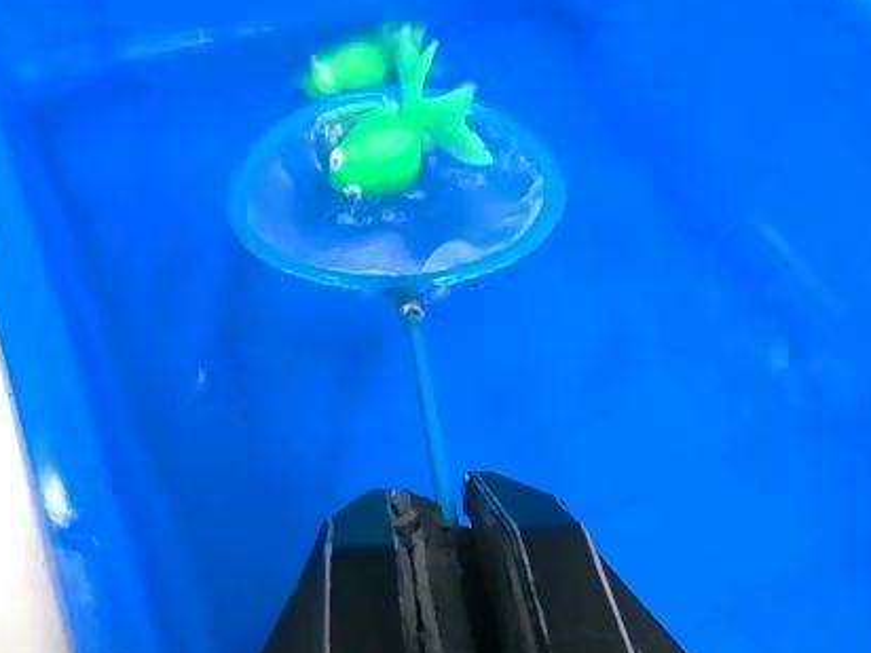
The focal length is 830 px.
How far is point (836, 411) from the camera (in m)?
0.211
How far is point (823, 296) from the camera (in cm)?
21.6
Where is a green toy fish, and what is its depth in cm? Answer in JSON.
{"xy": [379, 155], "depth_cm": 19.1}
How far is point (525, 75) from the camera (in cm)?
26.5
